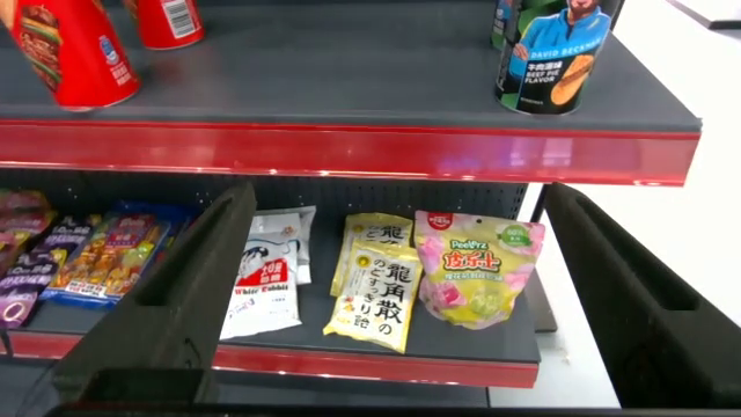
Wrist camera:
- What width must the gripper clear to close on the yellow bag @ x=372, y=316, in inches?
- Maybe 4.6in.
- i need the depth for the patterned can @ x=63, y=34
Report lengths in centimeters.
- Close to 27.0cm.
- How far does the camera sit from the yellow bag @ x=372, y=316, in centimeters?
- It's roughly 61.8cm from the lens.
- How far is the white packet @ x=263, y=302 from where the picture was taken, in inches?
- Roughly 25.1in.
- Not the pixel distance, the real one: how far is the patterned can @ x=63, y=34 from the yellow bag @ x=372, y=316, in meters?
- It's about 0.508m.
